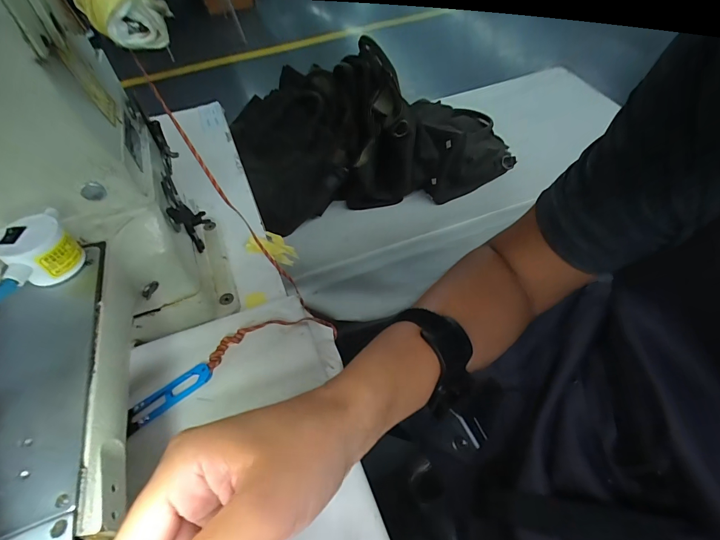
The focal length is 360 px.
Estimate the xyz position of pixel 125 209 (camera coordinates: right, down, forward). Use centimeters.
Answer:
(-17.9, -4.6, 27.8)

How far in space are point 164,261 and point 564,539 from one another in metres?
0.428

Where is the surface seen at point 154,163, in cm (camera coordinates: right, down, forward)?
(-18.5, -9.6, 32.9)

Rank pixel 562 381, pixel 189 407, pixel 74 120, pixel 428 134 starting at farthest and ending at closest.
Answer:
1. pixel 428 134
2. pixel 562 381
3. pixel 189 407
4. pixel 74 120

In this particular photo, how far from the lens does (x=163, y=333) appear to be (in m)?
0.361

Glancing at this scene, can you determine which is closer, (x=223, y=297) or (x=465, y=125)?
(x=223, y=297)

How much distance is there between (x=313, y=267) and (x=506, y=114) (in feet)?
2.182

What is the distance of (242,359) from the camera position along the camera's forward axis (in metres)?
0.342

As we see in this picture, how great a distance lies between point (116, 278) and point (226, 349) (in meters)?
0.122

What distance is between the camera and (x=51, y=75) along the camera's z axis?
0.701 feet

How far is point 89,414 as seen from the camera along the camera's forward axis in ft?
0.634

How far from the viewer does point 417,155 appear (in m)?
0.683

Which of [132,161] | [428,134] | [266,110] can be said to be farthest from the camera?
[266,110]

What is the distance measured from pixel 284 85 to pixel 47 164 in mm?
579

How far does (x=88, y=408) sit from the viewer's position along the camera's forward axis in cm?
19.5

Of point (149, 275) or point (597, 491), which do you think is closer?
point (149, 275)

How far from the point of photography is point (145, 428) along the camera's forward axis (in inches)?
12.15

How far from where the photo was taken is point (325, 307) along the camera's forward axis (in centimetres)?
77.1

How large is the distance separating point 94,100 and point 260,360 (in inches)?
9.62

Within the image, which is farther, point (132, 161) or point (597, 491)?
point (597, 491)

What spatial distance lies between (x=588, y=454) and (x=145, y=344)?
17.86 inches

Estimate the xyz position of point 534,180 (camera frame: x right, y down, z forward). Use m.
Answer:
(0.404, -0.209, 0.846)

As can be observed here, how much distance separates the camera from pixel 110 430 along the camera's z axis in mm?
200
